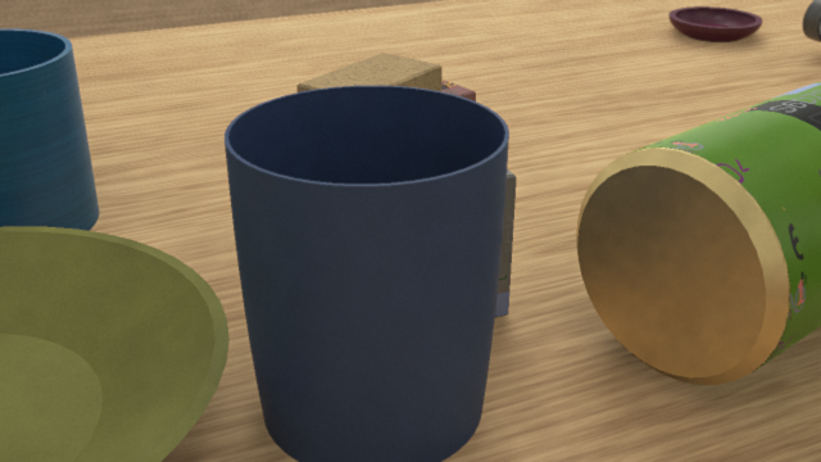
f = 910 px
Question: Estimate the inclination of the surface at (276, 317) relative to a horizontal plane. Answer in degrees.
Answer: 88 degrees.

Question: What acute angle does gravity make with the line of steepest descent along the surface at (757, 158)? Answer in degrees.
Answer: 71 degrees.

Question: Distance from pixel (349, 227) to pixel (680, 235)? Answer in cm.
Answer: 10.6 centimeters.

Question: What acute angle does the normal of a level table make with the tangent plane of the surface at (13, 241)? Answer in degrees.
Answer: 56 degrees.

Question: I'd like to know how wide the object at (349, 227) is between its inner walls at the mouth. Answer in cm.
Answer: 7.1 centimeters.

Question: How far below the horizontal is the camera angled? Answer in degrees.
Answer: 27 degrees.

